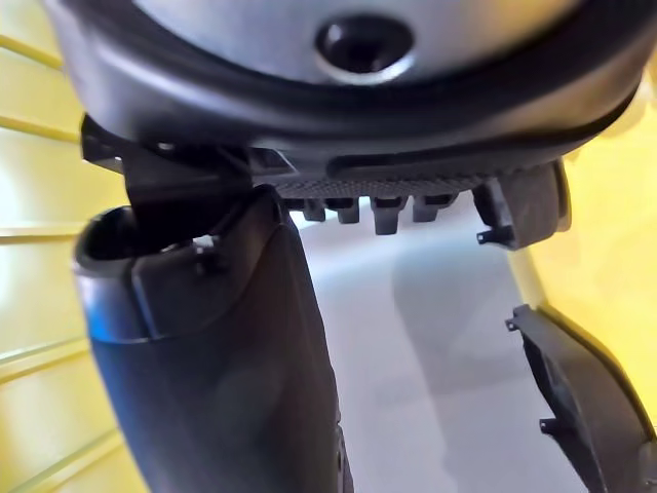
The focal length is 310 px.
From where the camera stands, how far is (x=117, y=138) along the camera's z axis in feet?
0.197

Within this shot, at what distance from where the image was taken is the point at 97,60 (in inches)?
1.90

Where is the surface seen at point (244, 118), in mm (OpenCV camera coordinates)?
(-16, -23, 54)

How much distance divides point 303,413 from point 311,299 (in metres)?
0.027

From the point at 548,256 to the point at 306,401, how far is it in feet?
0.326

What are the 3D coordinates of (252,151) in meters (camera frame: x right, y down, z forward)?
(-0.017, -0.020, 0.064)

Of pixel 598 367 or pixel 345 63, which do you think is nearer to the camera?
pixel 345 63

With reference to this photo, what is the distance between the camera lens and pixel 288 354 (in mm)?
68

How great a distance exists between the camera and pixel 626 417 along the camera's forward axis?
0.323 ft

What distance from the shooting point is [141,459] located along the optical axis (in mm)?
59

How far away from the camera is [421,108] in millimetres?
53

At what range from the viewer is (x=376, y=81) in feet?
0.166

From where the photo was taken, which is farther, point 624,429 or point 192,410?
point 624,429

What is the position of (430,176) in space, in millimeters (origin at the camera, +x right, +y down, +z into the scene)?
(22, -18, 74)

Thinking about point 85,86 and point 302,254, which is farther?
point 302,254

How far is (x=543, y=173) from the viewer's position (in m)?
0.096

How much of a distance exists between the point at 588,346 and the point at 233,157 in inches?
5.80

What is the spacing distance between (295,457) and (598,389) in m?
0.103

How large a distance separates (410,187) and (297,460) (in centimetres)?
7.0

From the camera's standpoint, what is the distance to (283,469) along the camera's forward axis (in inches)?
2.60
